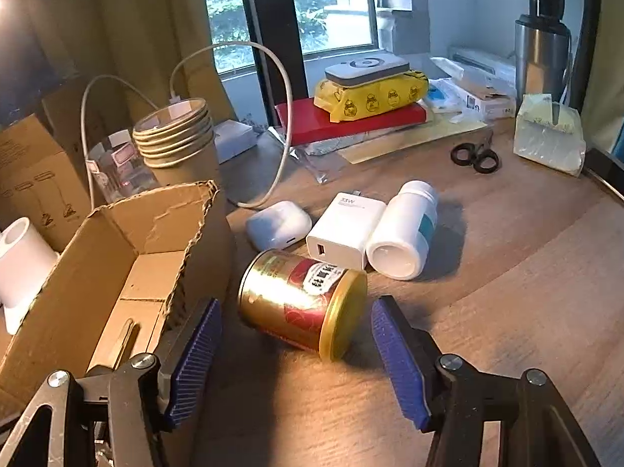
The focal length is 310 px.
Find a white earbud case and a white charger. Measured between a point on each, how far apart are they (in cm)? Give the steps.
White earbud case: at (279, 225), depth ≈ 25.4 cm
White charger: at (344, 230), depth ≈ 22.8 cm
Gap across the image ≈ 5.0 cm
Depth gap = 25.4 − 22.8 = 2.6 cm
Straight-line distance = √(gap across the image² + depth gap²) = √(5.0² + 2.6²) = 5.6 cm
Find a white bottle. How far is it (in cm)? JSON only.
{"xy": [404, 230], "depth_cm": 19.7}
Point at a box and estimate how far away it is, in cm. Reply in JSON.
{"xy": [65, 308], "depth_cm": 18.4}
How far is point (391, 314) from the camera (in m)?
0.102
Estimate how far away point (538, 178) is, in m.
0.265
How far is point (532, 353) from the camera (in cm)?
14.5
